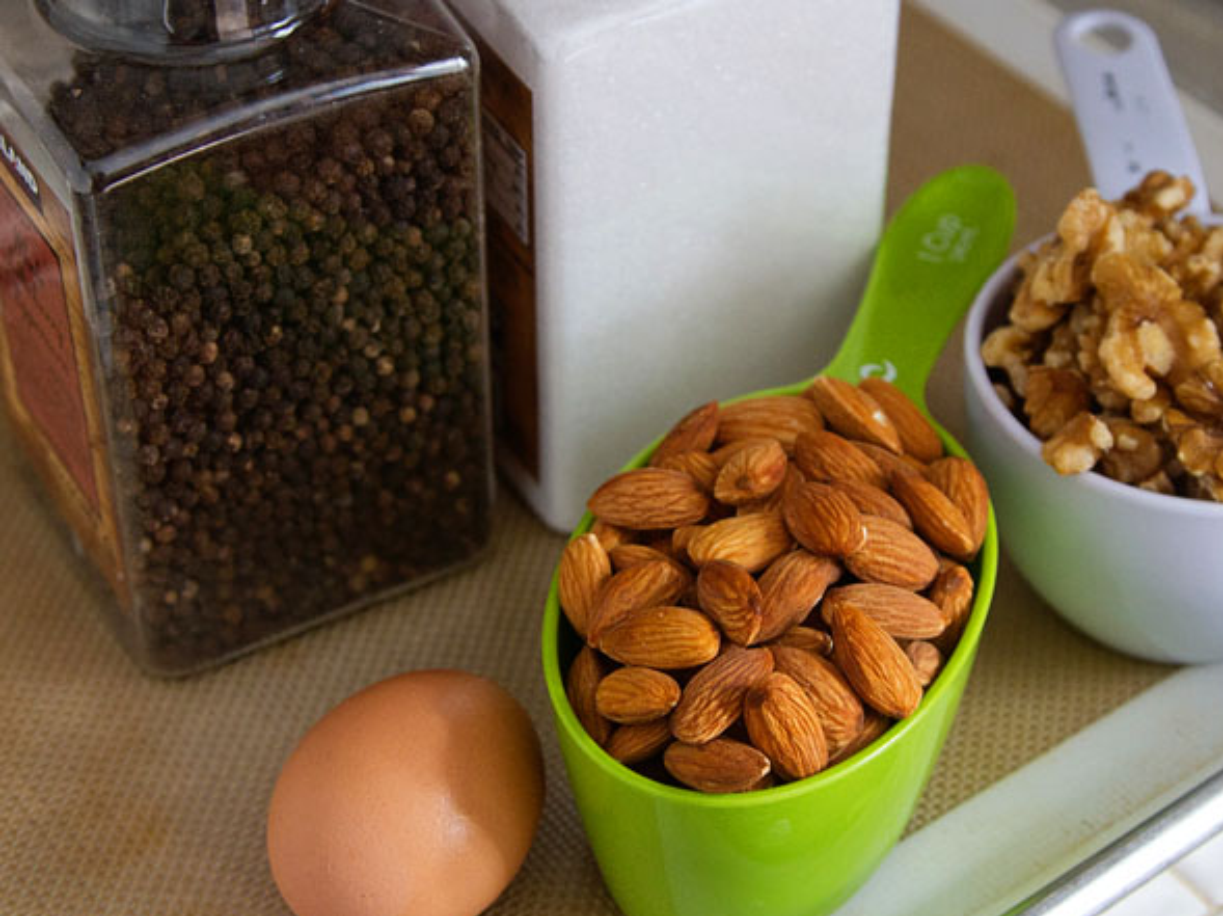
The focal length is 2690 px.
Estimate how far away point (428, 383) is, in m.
0.55
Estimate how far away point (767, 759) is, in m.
0.47
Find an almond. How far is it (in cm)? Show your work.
Location: (648, 499)
Endpoints: (586, 501), (709, 499)
Size in the image = sqrt((709 - 586)**2 + (501 - 499)**2) = 123 px
Real size ~ 2.3 cm
Distance from the camera = focal length * real size / size in the image = 2690 * 2.3 / 123 = 50.3 cm
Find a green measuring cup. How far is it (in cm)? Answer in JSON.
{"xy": [873, 790], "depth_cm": 48.2}
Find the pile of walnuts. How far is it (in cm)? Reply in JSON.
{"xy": [1203, 356], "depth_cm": 52.7}
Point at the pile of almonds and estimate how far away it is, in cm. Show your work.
Location: (771, 584)
Endpoints: (592, 734), (941, 443)
Size in the image = sqrt((941 - 592)**2 + (734 - 443)**2) = 454 px
Real size ~ 8.3 cm
Distance from the camera = focal length * real size / size in the image = 2690 * 8.3 / 454 = 49.2 cm
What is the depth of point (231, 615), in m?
0.56
